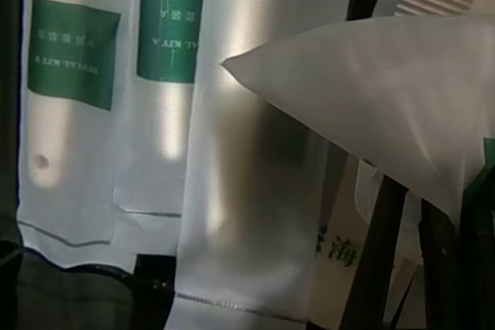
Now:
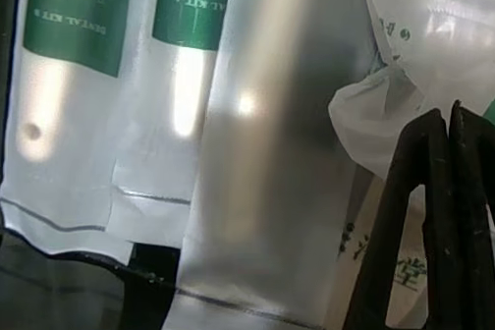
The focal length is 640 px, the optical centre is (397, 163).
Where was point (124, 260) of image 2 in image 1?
[129, 270]
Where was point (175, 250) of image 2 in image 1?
[172, 259]
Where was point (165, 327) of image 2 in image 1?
[167, 327]
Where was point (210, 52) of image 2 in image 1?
[188, 85]
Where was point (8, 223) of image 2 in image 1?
[26, 242]
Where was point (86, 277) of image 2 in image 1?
[98, 287]
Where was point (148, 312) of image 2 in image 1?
[153, 314]
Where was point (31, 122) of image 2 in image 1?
[40, 153]
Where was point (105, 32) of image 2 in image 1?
[97, 72]
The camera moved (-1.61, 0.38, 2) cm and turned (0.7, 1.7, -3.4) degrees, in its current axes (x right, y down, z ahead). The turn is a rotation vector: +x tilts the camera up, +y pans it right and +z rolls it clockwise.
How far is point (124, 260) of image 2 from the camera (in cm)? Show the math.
In image 1: (129, 270)
Lens distortion: small
Without the rotation = (129, 270) rotated by (-0.7, -1.7, 3.4) degrees = (100, 263)
Parallax in x = 100 - 124 = -24 px
Pixels from centre = 100 - 397 = -297 px
Depth = (focal length × move right - pixels from centre × move ahead) / parallax = (640 × (-1.61) - (-297) × 2) / (-24) = (-1030.4 - (-594)) / (-24) = -436.4 / (-24) = 18.2 cm
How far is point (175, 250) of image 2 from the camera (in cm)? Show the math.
In image 1: (172, 259)
Lens distortion: small
Without the rotation = (172, 259) rotated by (-0.7, -1.7, 3.4) degrees = (144, 254)
Parallax in x = 144 - 175 = -31 px
Pixels from centre = 144 - 397 = -253 px
Depth = (focal length × move right - pixels from centre × move ahead) / parallax = (640 × (-1.61) - (-253) × 2) / (-31) = (-1030.4 - (-506)) / (-31) = -524.4 / (-31) = 16.9 cm
